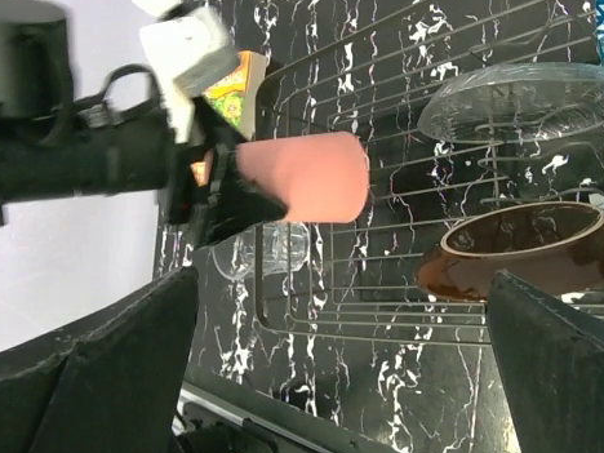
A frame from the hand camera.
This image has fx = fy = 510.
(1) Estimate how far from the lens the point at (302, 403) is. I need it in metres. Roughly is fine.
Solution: approximately 0.60 m
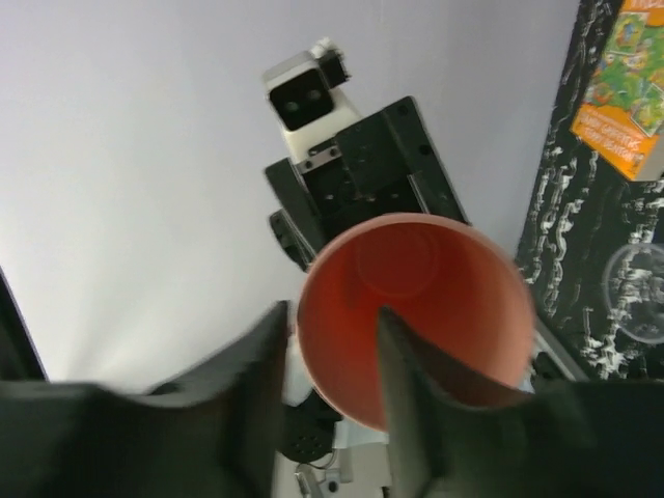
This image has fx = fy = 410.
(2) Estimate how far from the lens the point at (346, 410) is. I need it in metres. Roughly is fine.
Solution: approximately 0.16 m
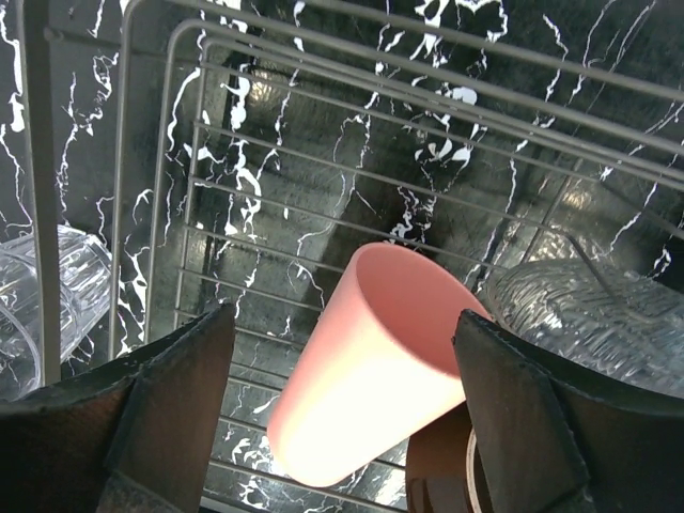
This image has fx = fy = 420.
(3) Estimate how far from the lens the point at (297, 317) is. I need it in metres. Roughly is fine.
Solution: approximately 0.29 m
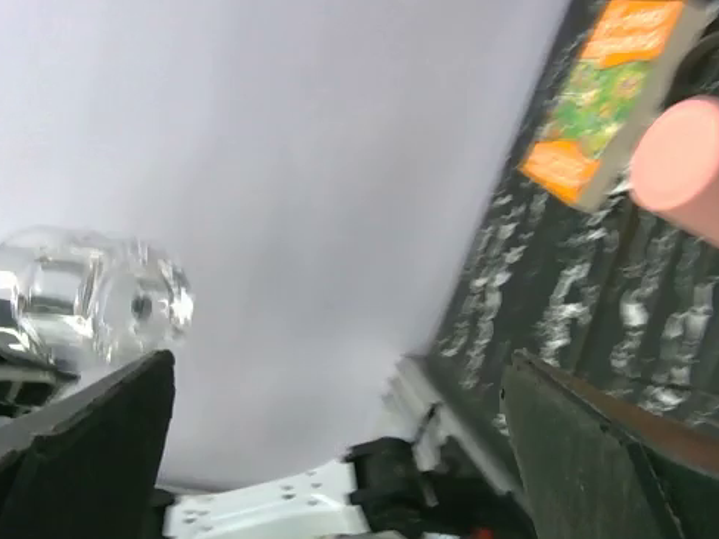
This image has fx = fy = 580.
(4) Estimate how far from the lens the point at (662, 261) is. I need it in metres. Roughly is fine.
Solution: approximately 0.49 m
